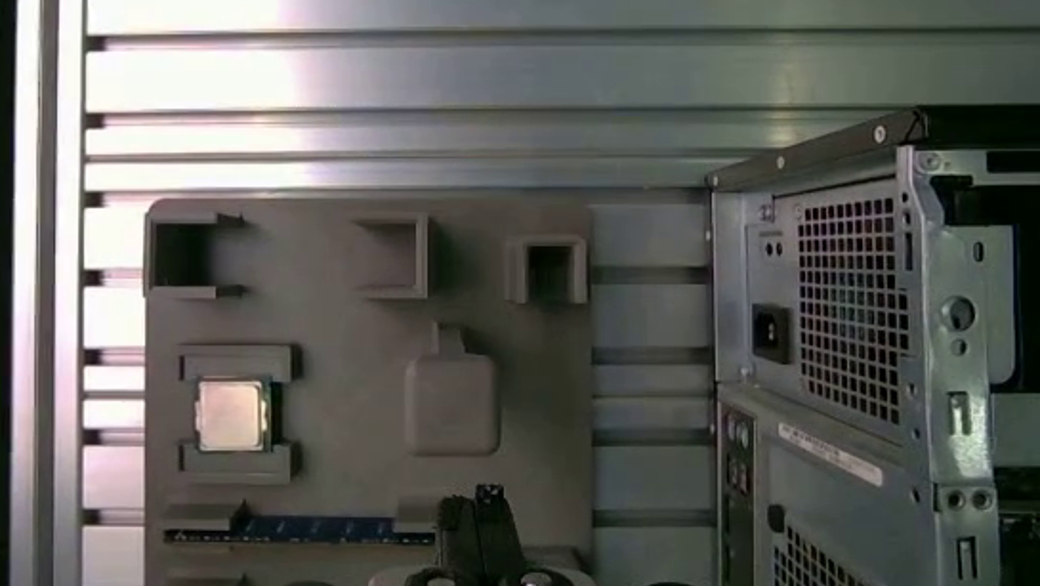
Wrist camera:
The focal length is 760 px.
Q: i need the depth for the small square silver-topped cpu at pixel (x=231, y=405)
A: Estimated at 35.6 cm.
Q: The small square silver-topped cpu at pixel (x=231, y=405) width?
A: 3.5 cm or so.
